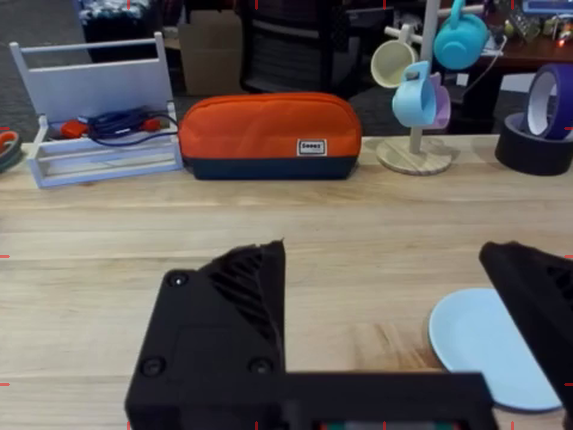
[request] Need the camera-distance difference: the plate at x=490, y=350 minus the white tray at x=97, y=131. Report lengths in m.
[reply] -0.231
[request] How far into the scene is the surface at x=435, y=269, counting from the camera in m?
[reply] 0.425
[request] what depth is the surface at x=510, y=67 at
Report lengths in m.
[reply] 1.343
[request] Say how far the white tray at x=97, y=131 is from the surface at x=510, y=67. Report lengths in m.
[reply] 1.260
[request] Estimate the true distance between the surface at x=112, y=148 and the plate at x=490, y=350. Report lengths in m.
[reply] 0.496
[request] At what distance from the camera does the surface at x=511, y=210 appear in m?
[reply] 0.504
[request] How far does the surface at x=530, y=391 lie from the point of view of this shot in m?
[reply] 0.313
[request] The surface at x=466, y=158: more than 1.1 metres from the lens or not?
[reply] no
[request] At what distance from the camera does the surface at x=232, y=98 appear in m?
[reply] 0.540
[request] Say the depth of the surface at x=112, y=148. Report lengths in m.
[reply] 0.578
